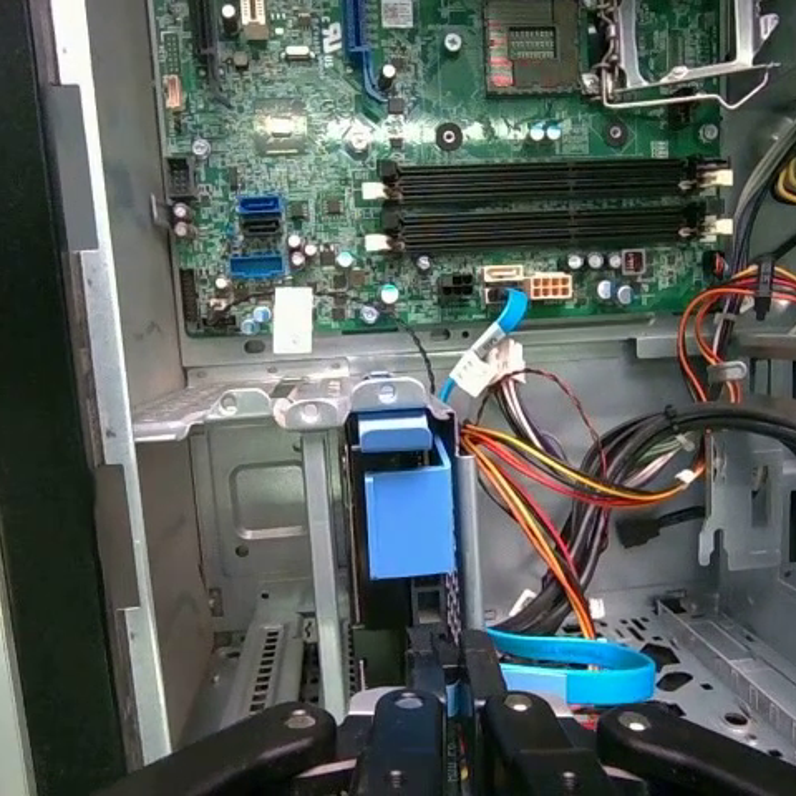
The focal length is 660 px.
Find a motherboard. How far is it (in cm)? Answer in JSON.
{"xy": [405, 158], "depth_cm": 28.2}
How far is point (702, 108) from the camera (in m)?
0.290
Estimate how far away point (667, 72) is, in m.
0.288
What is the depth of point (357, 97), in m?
0.277
